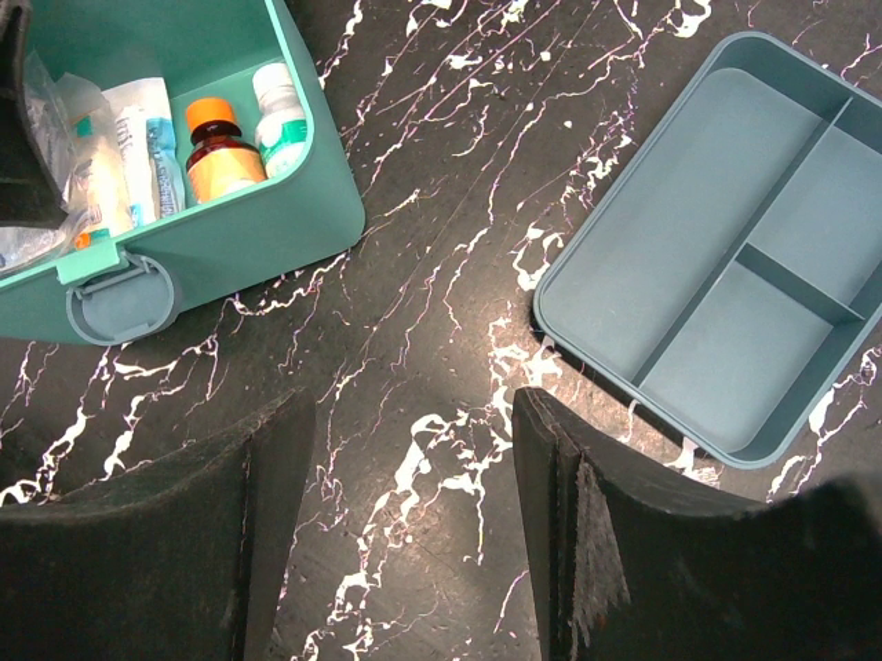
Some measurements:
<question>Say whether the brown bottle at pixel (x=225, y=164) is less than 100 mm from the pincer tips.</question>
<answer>No.</answer>
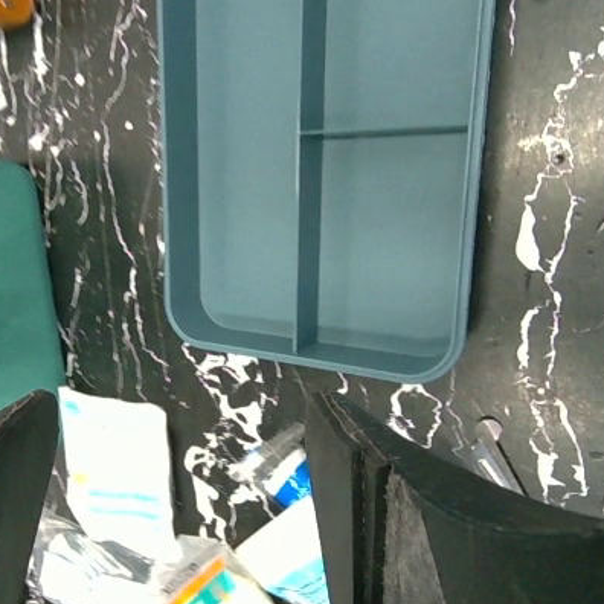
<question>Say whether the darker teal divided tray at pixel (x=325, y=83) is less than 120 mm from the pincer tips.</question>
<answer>No.</answer>
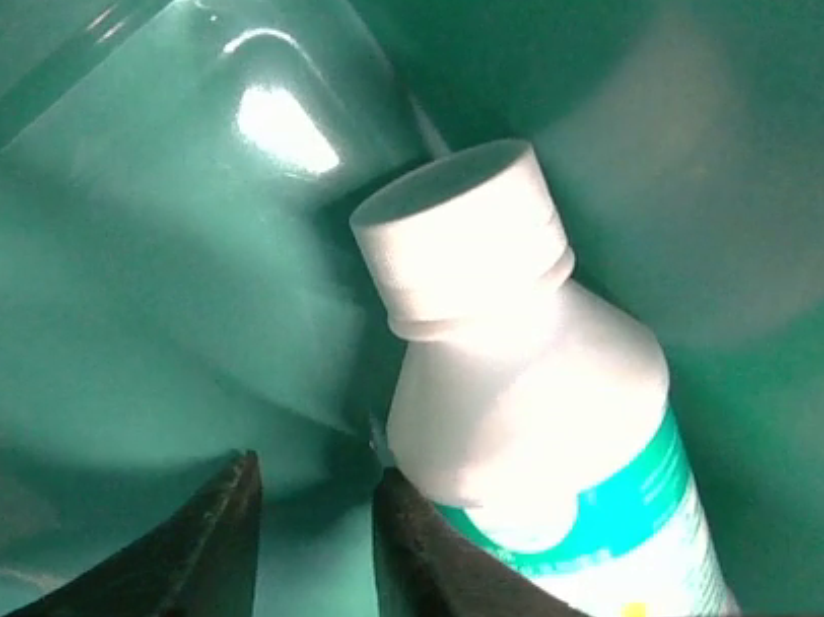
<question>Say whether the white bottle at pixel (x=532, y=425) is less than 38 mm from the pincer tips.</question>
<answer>No.</answer>
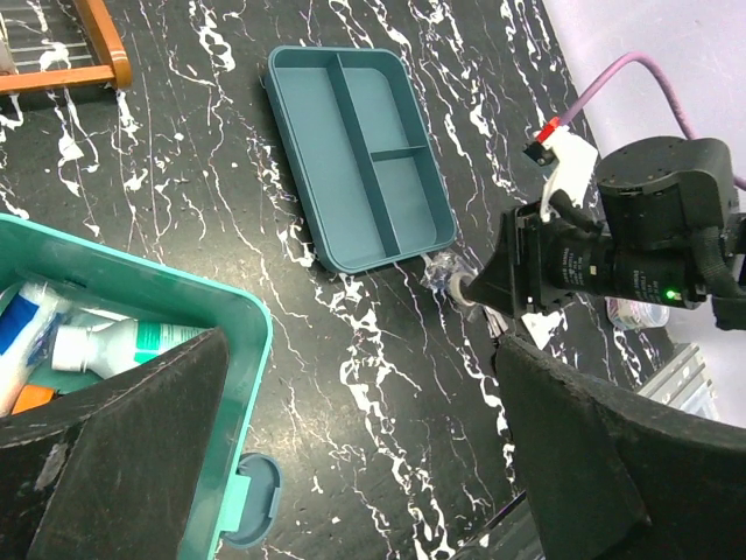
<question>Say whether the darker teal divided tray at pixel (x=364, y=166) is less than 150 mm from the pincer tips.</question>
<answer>No.</answer>
